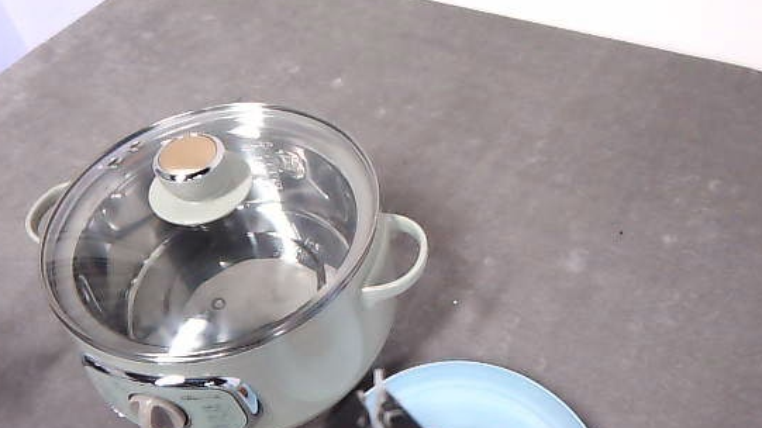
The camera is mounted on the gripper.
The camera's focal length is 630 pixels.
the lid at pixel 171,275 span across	237 mm
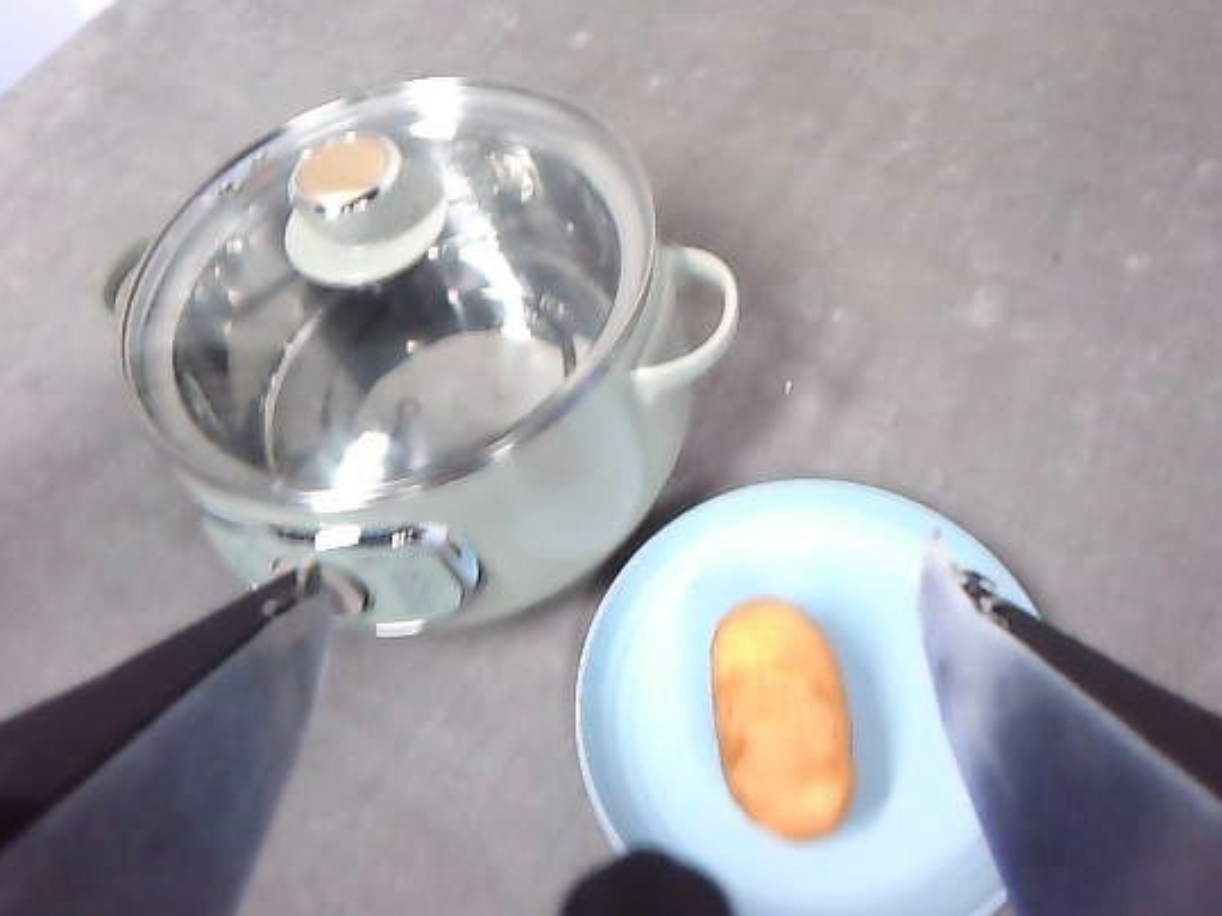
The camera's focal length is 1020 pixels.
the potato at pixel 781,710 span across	50 mm
